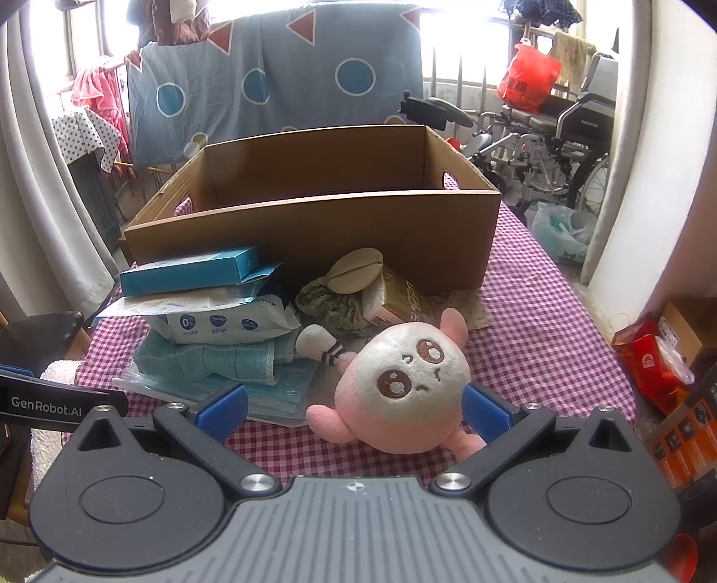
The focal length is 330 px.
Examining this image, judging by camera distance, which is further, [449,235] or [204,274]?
[449,235]

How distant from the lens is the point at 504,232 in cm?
45.3

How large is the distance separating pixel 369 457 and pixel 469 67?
1941 millimetres

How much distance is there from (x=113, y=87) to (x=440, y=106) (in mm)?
1906

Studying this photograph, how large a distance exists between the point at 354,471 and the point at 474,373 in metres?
0.136

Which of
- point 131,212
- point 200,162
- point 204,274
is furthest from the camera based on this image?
point 131,212

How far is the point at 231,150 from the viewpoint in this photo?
47.6 centimetres

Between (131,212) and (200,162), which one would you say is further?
(131,212)

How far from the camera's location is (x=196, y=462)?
64mm

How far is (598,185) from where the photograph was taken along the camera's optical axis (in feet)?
3.400

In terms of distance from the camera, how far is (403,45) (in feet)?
4.361

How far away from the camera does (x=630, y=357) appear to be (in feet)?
2.433

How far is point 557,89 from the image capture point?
3.817ft

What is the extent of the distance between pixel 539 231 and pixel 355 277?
1.182 meters

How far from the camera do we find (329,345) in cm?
24.5

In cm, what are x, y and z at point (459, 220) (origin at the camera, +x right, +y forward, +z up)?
(9.5, 29.8, 8.0)

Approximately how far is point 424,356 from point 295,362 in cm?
11.2

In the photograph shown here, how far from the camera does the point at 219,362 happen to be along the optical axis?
23.8cm

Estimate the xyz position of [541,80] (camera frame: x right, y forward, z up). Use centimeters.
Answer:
(77.3, 101.7, 94.7)

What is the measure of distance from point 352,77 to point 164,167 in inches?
49.16

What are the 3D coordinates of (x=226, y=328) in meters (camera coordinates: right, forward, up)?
(-0.099, 0.243, -0.017)

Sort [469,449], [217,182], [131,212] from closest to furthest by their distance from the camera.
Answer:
[469,449], [217,182], [131,212]

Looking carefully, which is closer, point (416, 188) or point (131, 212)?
point (416, 188)
